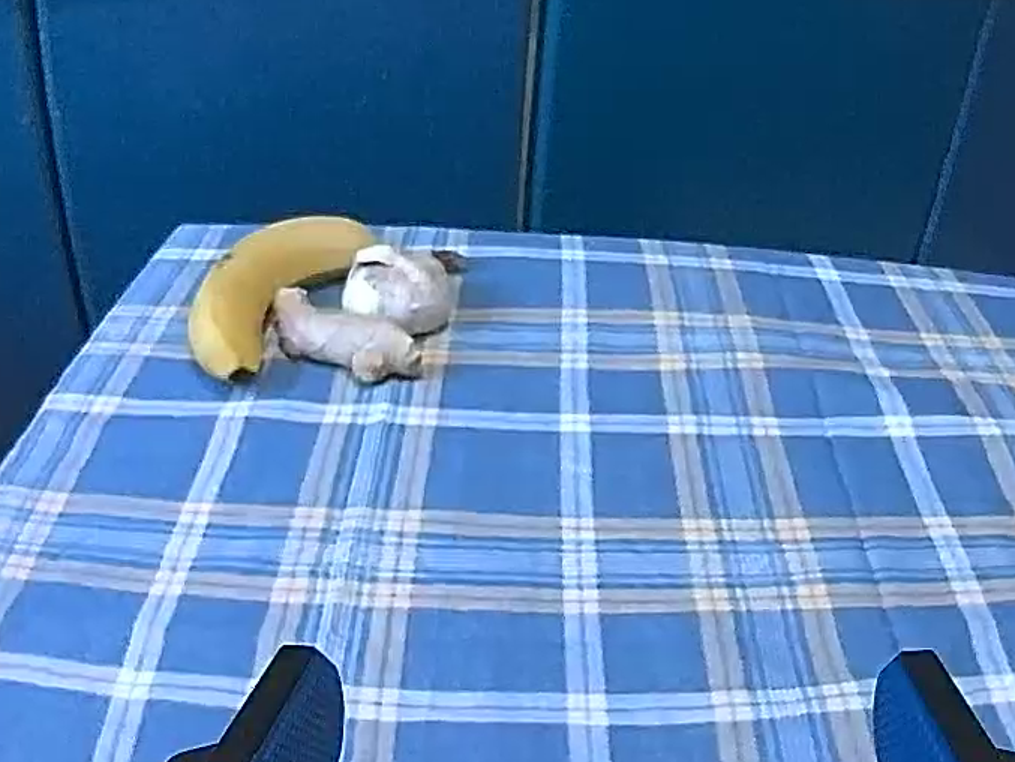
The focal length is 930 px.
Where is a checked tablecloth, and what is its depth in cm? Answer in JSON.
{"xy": [637, 593], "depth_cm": 33.5}
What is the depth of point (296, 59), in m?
0.616
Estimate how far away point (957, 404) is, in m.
0.450
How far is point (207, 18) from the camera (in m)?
0.569
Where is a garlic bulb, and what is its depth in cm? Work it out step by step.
Position in the image: (401, 288)
Edge pixels: (345, 277), (455, 299)
Size in the image = sqrt((455 - 345)**2 + (299 - 277)**2) = 112 px
Actual size ~ 5.6 cm
Distance from the camera = focal length * actual size / size in the image = 930 * 5.6 / 112 = 46.5 cm
